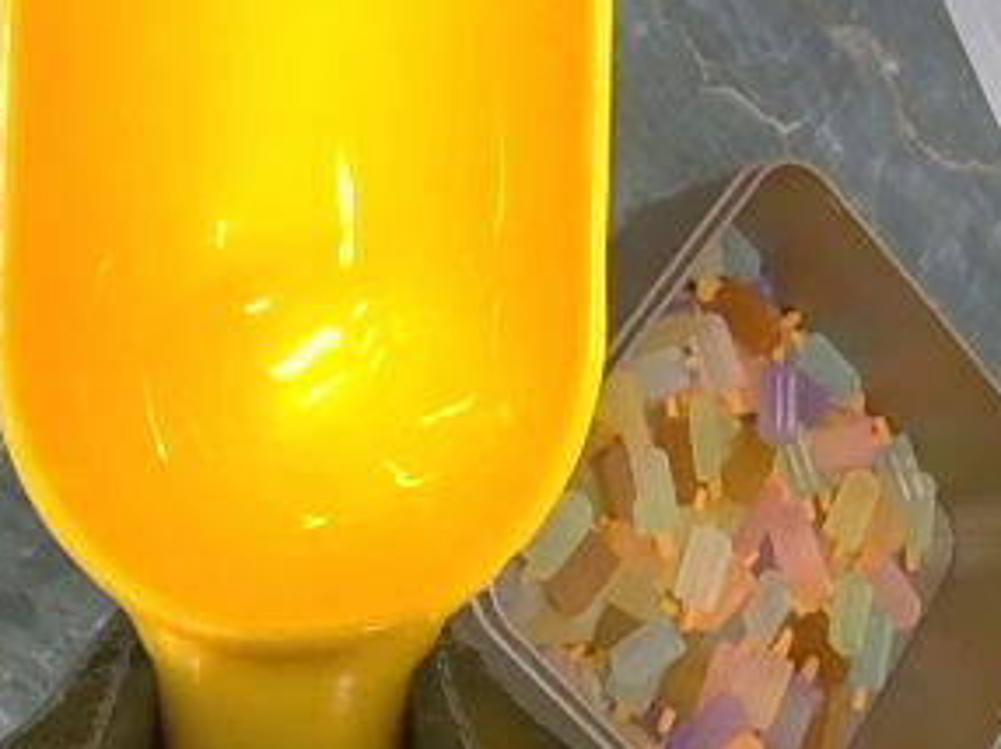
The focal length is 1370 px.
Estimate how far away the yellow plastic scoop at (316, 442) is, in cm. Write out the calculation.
Actual size ≈ 5.2 cm
Endpoints: (10, 433), (576, 451)
Size in pixels = sqrt((576 - 10)^2 + (451 - 433)^2) = 566 px
Depth = focal length * actual size / size in pixels = 1370 * 5.2 / 566 = 12.6 cm
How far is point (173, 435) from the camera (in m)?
0.132
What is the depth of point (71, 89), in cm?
13.4
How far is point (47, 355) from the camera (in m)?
0.130
